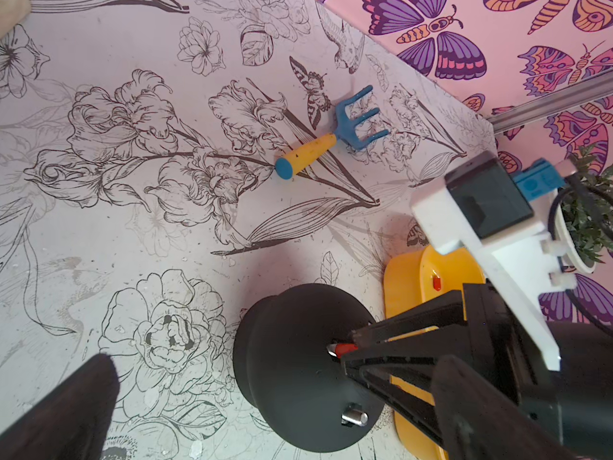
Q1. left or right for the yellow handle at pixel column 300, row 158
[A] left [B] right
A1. [B]

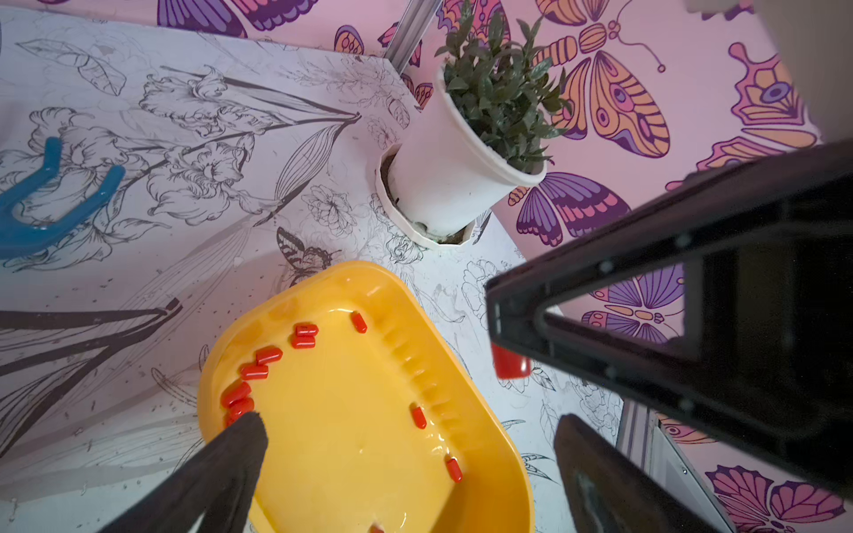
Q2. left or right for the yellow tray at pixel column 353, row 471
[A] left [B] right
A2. [A]

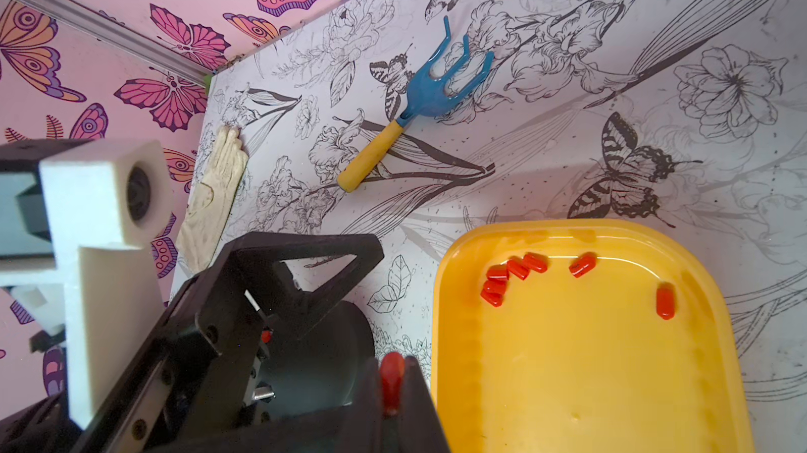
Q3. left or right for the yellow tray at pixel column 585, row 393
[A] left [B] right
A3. [B]

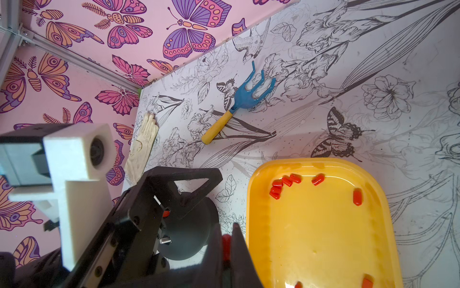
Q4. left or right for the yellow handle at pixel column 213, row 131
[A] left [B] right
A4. [A]

